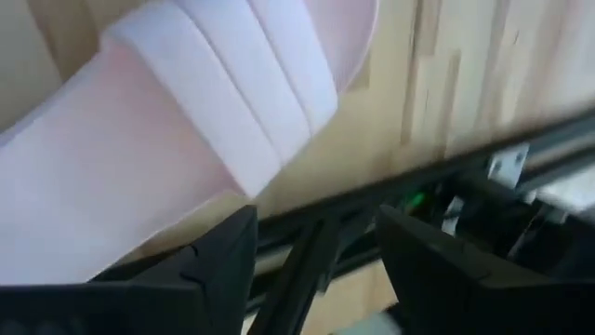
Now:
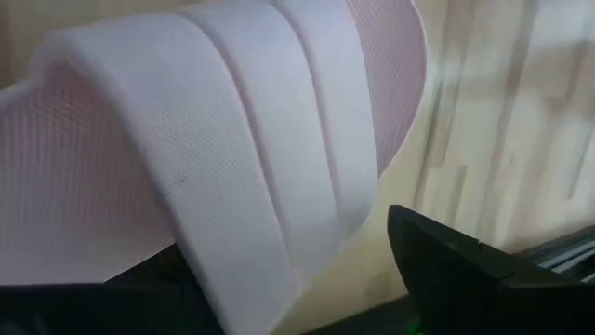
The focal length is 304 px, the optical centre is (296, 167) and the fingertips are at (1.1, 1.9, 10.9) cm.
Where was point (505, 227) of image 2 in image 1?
[512, 109]
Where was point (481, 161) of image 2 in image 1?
[478, 39]
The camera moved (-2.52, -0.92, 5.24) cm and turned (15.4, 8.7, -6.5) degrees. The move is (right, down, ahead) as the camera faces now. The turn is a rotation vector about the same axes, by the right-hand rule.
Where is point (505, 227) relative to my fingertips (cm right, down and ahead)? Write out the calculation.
Same point in image 1: (512, 109)
Lens distortion: small
Without the rotation = (512, 109) rotated by (-15.4, -8.7, 6.5) degrees = (448, 213)
Parallax in x = 448 - 505 = -57 px
Pixels from centre = 448 - 296 = 152 px
Depth = (focal length * move right - pixels from centre * move ahead) / parallax = (304 * (-2.52) - 152 * 5.24) / (-57) = (-766.08 - 796.48) / (-57) = -1562.56 / (-57) = 27.4 cm
Right of the camera ~ 19.1 cm
Down from the camera ~ 5.5 cm
Offset = (right, down, depth) - fingertips = (19.1, 5.5, 27.4) - (1.1, 1.9, 10.9) = (18.0, 3.6, 16.5) cm
Between the fingers? no
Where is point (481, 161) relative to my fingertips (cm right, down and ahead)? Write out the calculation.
Same point in image 1: (478, 39)
Lens distortion: small
Without the rotation = (478, 39) rotated by (-15.4, -8.7, 6.5) degrees = (418, 149)
Parallax in x = 418 - 481 = -63 px
Pixels from centre = 418 - 296 = 122 px
Depth = (focal length * move right - pixels from centre * move ahead) / parallax = (304 * (-2.52) - 122 * 5.24) / (-63) = (-766.08 - 639.28) / (-63) = -1405.36 / (-63) = 22.3 cm
Right of the camera ~ 13.8 cm
Down from the camera ~ -0.5 cm
Offset = (right, down, depth) - fingertips = (13.8, -0.5, 22.3) - (1.1, 1.9, 10.9) = (12.7, -2.4, 11.4) cm
Between the fingers? no
